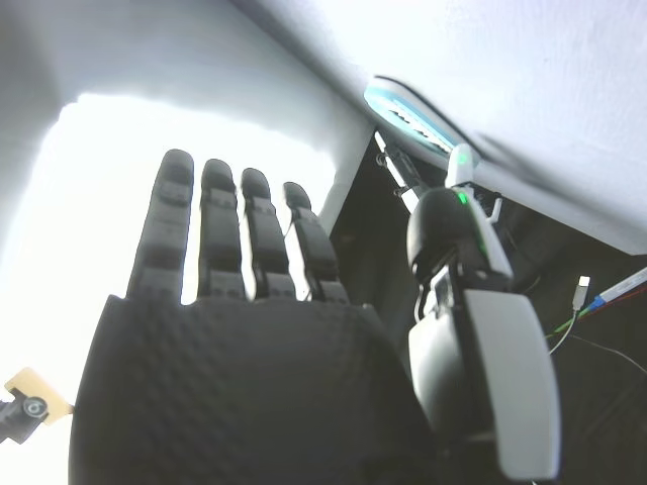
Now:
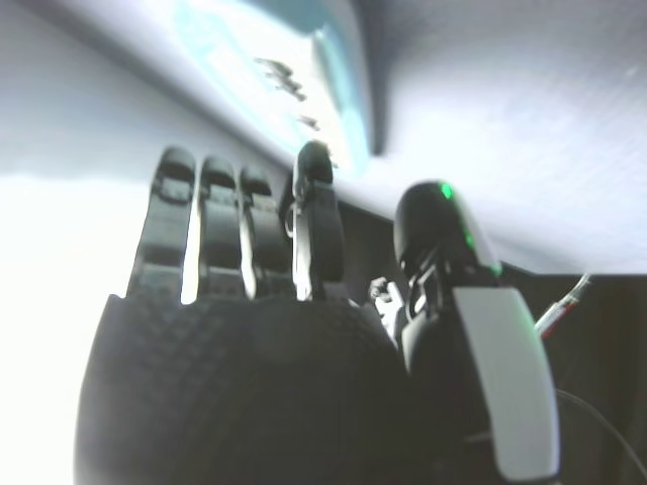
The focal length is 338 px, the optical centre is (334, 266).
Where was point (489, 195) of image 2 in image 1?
[577, 141]
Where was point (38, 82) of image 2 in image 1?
[175, 16]
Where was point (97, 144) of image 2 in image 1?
[214, 77]
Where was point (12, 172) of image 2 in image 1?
[149, 93]
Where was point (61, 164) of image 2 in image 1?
[185, 91]
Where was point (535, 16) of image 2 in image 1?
out of view
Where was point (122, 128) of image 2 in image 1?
[235, 65]
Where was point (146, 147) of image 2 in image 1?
[251, 84]
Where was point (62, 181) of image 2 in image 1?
[184, 106]
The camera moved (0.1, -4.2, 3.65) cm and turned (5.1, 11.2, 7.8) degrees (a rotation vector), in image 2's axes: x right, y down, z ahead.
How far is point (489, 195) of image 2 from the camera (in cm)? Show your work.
Same point in image 1: (577, 141)
Lens distortion: too large to triangulate
Estimated depth ≈ 28.4 cm
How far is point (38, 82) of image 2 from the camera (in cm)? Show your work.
Same point in image 1: (175, 16)
Lens distortion: too large to triangulate
Estimated depth ≈ 31.5 cm
